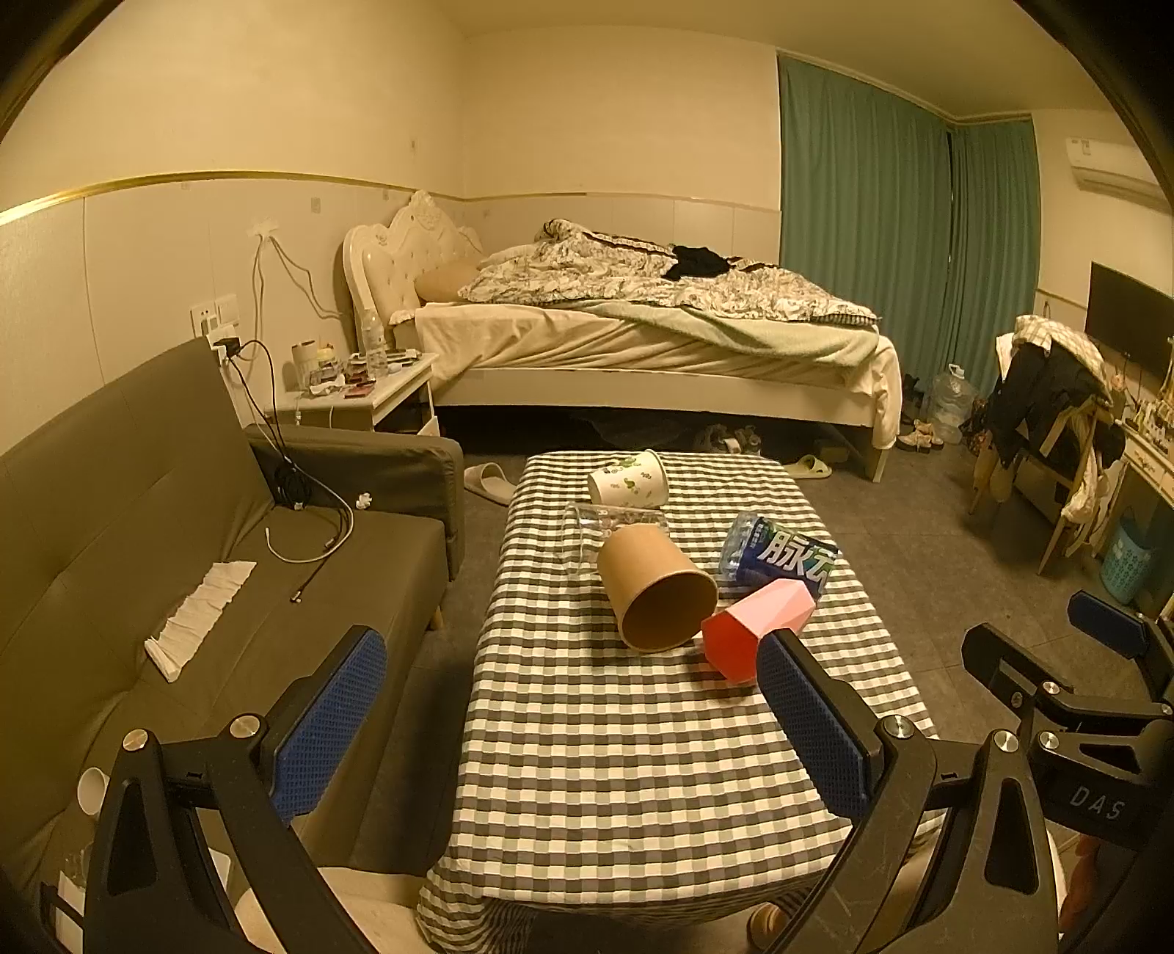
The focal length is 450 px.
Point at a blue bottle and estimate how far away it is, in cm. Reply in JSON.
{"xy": [760, 551], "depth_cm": 39.8}
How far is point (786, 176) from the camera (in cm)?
219.6
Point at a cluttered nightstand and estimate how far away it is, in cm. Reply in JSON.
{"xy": [385, 412], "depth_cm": 116.6}
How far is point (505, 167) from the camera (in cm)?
233.0
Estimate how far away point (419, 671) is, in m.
0.912
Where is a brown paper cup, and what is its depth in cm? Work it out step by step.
Position in the image: (662, 597)
Edges: (603, 545), (693, 635)
Apparent size = √((693 - 603)² + (635 - 545)²) = 127 px
Actual size ≈ 11.5 cm
Depth = focal length · actual size / apparent size = 450 · 11.5 / 127 = 40.7 cm
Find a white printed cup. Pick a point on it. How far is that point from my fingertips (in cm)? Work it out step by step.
Where the fingertips would meet: at (569, 620), depth ≈ 13.1 cm
White printed cup: at (633, 481), depth ≈ 51.4 cm
Ahead = object depth - fingertip depth = 51.4 - 13.1 = 38.3 cm
Right of the fingertips ≈ 7.3 cm
Down from the fingertips ≈ -5.8 cm
Total distance = √(ahead² + right² + down²) = √(38.3² + 7.3² + (-5.8)²) = 39.4 cm
